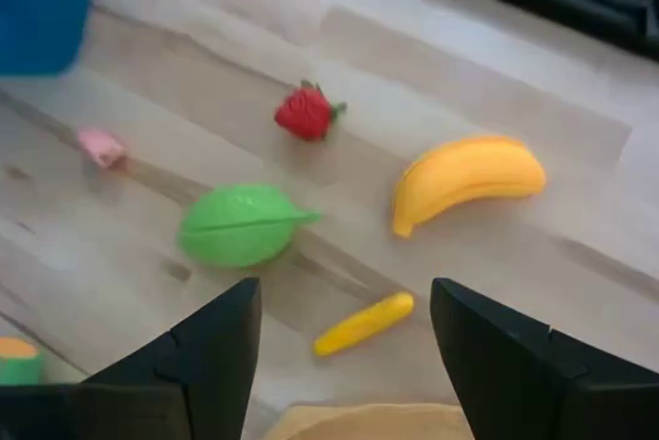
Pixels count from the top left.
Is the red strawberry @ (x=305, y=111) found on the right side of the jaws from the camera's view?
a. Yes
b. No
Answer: b
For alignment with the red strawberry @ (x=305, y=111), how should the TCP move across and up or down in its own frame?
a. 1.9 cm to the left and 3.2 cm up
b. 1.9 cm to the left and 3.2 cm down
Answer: a
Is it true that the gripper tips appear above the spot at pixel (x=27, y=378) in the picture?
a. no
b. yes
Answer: b
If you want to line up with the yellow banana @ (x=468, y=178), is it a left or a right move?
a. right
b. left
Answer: a
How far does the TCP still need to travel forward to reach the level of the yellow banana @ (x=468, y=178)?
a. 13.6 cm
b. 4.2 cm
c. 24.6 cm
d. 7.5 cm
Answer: a
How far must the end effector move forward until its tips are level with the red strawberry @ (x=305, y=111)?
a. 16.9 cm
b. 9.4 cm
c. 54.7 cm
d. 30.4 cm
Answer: a
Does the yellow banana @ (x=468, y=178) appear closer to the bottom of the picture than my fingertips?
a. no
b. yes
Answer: a
